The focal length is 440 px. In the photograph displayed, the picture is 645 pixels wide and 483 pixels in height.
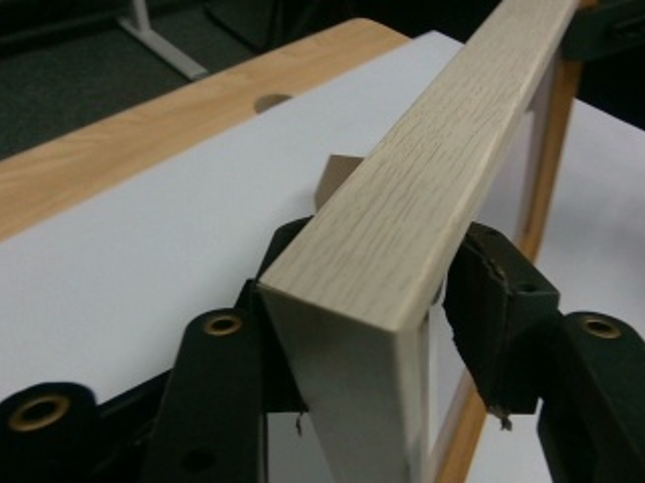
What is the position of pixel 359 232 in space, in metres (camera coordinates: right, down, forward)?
(0.006, -0.002, 0.074)

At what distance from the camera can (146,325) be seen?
0.26 metres

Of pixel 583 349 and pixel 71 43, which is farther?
pixel 71 43

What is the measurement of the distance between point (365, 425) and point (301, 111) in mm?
362

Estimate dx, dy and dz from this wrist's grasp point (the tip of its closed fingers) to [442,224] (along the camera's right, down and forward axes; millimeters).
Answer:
(5, -5, -38)

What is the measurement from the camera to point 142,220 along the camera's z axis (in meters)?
0.30

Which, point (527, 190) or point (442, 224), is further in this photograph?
point (527, 190)

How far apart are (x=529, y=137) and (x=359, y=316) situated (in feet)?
0.61

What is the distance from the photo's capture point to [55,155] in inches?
14.30

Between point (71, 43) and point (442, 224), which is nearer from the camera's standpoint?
point (442, 224)

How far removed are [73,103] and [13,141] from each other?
0.720ft

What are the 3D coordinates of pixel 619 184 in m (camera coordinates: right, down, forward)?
(0.275, -0.053, 0.389)

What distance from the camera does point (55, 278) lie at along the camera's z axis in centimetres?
26.8

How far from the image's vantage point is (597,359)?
6.0cm

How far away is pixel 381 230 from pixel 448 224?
1.1cm

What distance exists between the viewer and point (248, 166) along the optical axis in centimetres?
35.1

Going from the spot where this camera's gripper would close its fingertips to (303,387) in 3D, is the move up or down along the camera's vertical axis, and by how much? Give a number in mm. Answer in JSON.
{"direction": "down", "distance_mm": 25}

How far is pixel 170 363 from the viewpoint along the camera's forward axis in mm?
242

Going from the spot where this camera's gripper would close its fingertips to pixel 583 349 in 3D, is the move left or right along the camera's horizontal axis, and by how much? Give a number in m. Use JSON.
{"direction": "right", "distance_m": 0.023}

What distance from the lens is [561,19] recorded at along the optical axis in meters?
0.16

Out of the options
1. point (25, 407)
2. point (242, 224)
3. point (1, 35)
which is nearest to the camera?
point (25, 407)

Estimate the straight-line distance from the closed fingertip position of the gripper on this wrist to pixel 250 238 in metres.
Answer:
0.20

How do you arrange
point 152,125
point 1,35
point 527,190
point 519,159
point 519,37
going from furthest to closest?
1. point 1,35
2. point 152,125
3. point 527,190
4. point 519,159
5. point 519,37

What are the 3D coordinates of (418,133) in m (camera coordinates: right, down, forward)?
(0.021, -0.023, 0.094)

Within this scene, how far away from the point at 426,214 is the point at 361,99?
381mm

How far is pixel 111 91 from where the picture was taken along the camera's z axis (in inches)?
56.30

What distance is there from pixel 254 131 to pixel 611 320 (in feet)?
1.14
